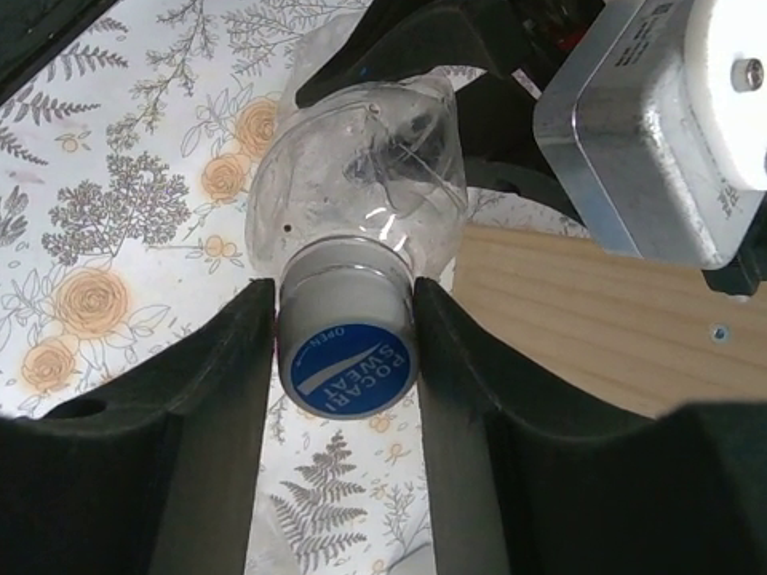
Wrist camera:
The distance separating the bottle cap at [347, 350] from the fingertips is 2.4cm.
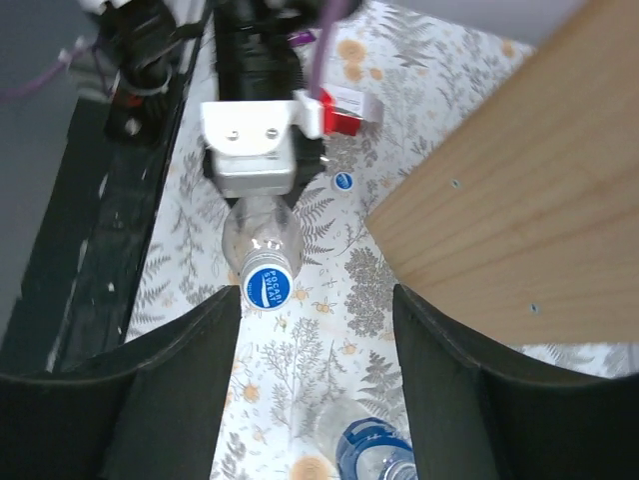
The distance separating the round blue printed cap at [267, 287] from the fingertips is 8.1cm.
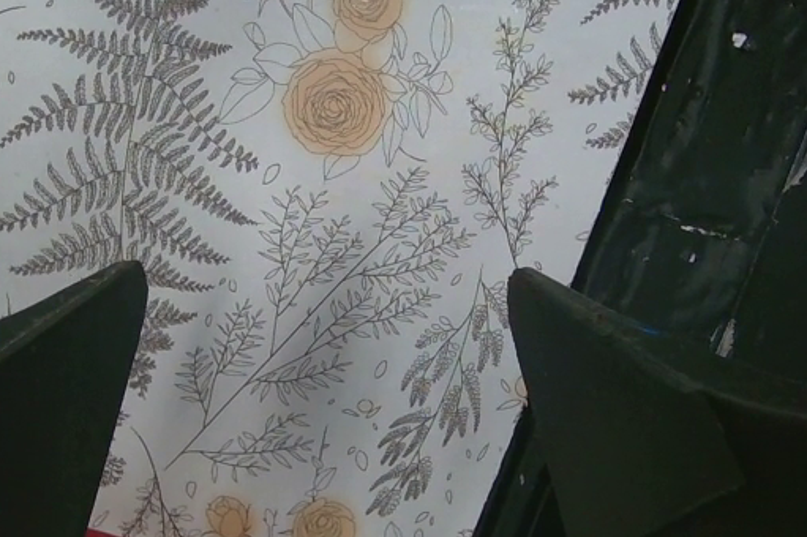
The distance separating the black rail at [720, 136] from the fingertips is 19.5cm.
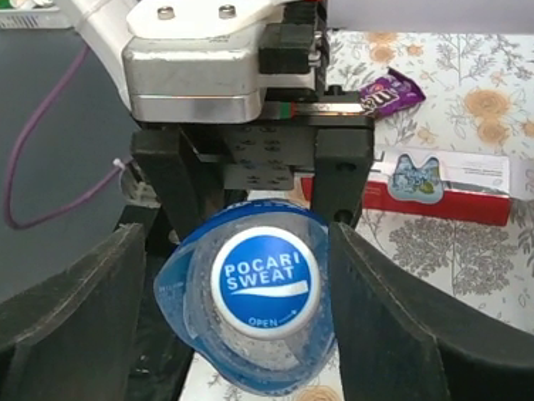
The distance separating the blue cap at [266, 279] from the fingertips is 1.4cm.
